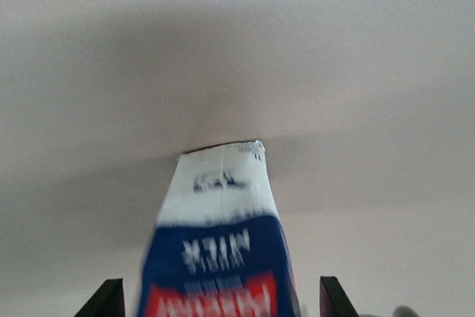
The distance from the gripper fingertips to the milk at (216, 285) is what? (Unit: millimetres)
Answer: 17 mm
